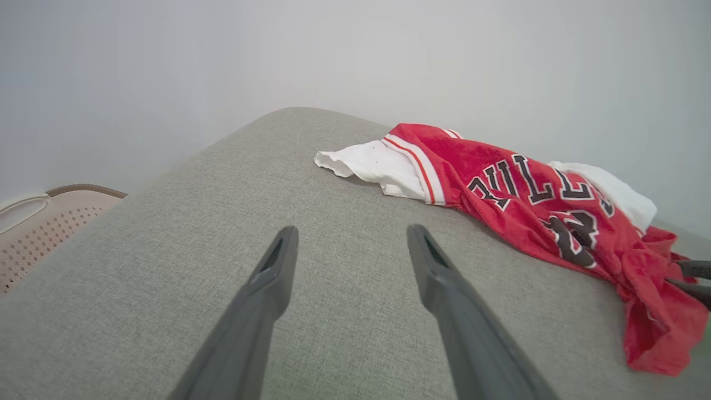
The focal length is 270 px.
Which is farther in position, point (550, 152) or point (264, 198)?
point (550, 152)

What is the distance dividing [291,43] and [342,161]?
439 mm

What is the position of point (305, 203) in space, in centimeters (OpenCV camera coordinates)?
(-4.8, 0.9, 27.7)

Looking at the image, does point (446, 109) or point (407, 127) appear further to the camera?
point (446, 109)

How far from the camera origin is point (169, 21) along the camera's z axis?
1.983ft

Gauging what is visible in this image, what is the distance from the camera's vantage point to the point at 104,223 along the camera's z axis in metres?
0.240

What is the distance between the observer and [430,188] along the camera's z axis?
0.287 m

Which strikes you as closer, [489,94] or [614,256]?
[614,256]

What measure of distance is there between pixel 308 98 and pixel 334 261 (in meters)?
0.535

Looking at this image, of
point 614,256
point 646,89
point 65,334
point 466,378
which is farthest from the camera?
point 646,89

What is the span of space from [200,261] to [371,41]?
0.527 metres

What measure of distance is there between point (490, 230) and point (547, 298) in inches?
3.03

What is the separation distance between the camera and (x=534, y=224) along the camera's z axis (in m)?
0.255

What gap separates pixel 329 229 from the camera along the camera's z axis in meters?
0.252

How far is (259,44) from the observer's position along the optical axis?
0.625m

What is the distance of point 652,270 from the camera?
0.215 metres

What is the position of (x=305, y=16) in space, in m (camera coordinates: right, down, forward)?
(-0.101, -0.372, 0.566)

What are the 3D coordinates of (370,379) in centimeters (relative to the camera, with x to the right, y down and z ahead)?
(1.1, 11.8, 17.2)

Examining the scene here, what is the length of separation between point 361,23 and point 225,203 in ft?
1.548

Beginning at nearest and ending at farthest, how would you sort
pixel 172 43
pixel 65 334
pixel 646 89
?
pixel 65 334
pixel 646 89
pixel 172 43

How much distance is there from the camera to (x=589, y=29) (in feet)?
1.482

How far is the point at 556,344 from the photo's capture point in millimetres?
199

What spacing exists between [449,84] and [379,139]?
25.9 centimetres
